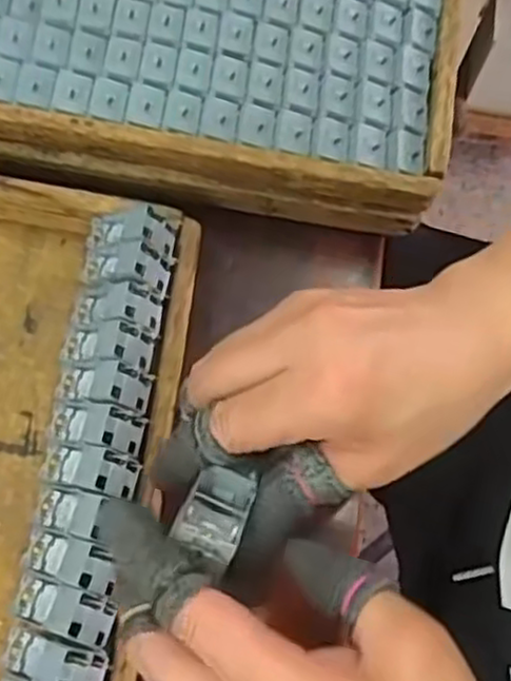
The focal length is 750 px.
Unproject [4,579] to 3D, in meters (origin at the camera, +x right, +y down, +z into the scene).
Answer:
(-0.141, 0.133, 0.423)

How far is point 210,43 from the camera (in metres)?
0.479

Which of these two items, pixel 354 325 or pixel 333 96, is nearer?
pixel 354 325

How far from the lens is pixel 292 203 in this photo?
0.497 meters

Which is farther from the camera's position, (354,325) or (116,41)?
(116,41)

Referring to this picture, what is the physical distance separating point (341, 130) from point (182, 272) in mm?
135

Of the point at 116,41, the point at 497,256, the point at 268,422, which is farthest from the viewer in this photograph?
the point at 116,41

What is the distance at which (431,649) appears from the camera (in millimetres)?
263

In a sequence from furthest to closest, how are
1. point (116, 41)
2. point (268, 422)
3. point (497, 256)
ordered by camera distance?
point (116, 41), point (497, 256), point (268, 422)

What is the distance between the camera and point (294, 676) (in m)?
0.248

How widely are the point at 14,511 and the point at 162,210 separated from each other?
202 mm

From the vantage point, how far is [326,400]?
0.264 meters

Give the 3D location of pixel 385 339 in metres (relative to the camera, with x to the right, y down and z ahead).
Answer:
(0.048, -0.001, 0.280)

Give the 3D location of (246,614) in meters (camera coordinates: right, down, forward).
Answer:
(-0.004, 0.092, 0.258)

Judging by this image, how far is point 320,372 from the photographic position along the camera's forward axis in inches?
10.48

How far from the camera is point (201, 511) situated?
11.49 inches

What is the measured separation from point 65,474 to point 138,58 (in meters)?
0.263

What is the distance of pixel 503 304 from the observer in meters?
0.306

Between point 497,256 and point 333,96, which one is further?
point 333,96

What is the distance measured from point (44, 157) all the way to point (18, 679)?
0.312 m

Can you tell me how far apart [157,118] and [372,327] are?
9.69 inches

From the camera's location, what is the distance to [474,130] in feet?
3.926

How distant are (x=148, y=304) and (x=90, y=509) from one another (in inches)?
4.76
